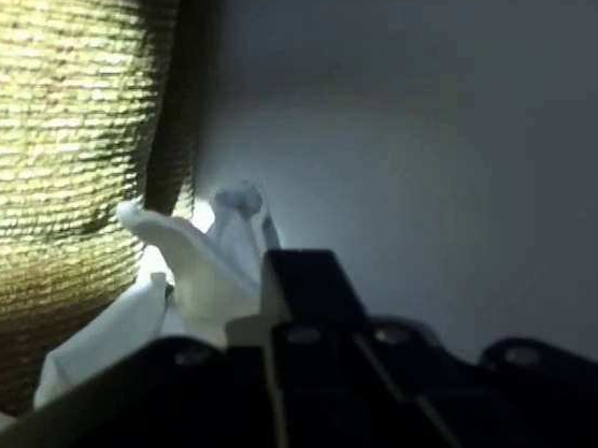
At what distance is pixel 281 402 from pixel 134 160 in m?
0.157

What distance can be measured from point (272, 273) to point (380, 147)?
148 millimetres

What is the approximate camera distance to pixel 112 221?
24.1 centimetres

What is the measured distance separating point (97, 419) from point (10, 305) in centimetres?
12.1

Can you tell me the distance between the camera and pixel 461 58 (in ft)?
0.892

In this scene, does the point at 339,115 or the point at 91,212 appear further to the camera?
the point at 339,115

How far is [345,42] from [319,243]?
0.258 feet

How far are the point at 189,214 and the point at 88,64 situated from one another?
15.2 cm

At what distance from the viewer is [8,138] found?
0.610 feet

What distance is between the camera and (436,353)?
0.128m

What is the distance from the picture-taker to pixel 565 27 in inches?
9.85

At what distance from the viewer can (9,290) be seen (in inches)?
8.15

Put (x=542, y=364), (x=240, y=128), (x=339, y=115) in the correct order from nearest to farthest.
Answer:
1. (x=542, y=364)
2. (x=339, y=115)
3. (x=240, y=128)

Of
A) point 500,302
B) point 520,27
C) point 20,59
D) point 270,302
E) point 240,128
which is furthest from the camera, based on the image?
point 240,128

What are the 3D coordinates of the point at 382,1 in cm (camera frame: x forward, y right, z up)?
(28.5, 2.8, 7.8)

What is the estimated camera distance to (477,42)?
0.267m

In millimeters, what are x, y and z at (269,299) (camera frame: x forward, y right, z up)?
(153, -6, -14)

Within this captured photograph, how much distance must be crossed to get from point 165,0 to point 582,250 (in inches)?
5.79

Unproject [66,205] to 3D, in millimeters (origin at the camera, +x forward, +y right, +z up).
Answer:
(214, -65, 5)

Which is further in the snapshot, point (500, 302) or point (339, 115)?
point (339, 115)

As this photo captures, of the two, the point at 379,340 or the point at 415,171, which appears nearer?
the point at 379,340

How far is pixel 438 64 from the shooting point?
277 millimetres

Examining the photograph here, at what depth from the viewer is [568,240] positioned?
262mm
